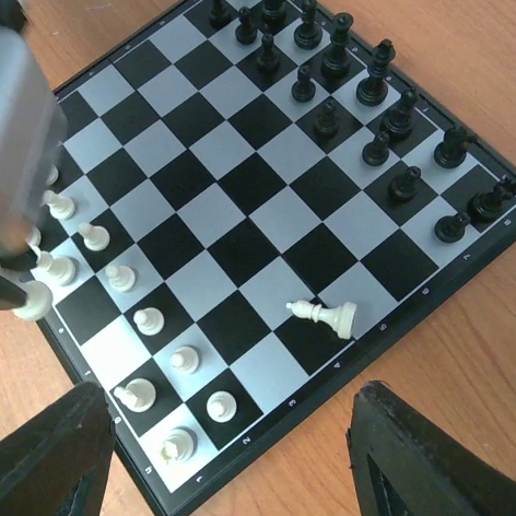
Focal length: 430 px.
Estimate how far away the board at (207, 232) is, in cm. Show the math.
Physical size ≈ 28.0 cm
Edge pixels: (59, 356), (399, 72)
Size in pixels = √((399 − 59)² + (356 − 72)²) = 443 px
Distance = focal length × physical size / size in pixels = 430 × 28.0 / 443 = 27.2 cm
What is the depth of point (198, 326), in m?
0.248
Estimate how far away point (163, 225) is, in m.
0.268
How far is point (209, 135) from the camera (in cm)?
28.3
